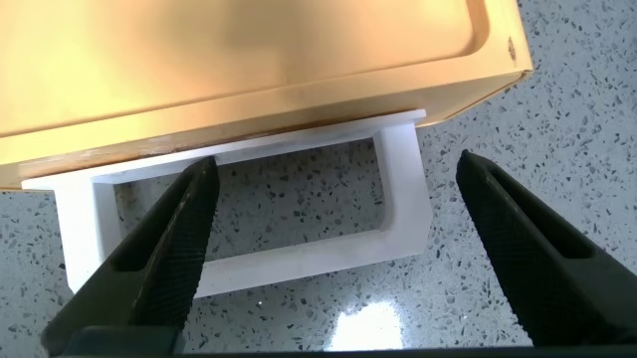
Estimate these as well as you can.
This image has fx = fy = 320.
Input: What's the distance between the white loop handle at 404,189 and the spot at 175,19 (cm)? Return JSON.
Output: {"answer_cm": 10.1}
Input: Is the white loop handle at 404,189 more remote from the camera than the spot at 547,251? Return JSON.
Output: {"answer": true}
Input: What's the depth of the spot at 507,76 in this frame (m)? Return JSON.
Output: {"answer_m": 0.101}
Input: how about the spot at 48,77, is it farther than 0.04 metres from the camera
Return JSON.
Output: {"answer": true}
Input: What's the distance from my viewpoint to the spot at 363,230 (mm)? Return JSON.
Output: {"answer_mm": 169}
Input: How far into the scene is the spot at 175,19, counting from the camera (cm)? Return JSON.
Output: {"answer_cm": 10.0}
